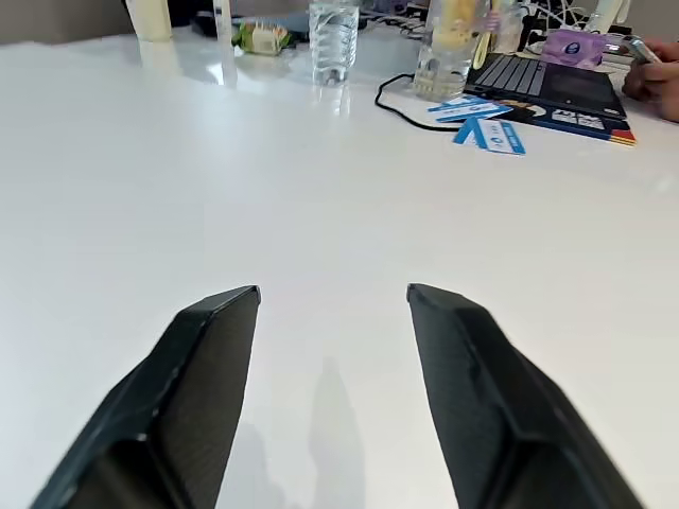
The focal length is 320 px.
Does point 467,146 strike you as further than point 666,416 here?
Yes

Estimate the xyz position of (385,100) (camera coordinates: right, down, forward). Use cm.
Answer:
(7.6, -27.3, 50.5)

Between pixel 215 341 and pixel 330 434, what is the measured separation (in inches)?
3.70

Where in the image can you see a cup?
(446, 54)

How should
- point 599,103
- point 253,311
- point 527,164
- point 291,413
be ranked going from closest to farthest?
point 253,311 → point 291,413 → point 527,164 → point 599,103

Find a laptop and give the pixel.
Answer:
[552, 86]

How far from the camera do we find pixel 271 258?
224mm

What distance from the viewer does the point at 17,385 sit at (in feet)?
0.486

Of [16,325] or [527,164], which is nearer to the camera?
[16,325]

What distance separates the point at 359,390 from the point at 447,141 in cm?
35.4

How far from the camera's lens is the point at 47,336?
168mm

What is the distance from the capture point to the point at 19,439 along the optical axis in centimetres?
13.2

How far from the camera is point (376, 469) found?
135 mm

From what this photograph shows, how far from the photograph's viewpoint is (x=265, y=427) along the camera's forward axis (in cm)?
14.3

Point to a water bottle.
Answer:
[334, 40]

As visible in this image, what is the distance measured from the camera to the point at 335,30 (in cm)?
46.2

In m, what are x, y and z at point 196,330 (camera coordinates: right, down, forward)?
(-0.030, 0.012, 0.068)

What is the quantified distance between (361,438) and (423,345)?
0.074m

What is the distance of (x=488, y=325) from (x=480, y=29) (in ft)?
1.659

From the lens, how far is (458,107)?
482mm
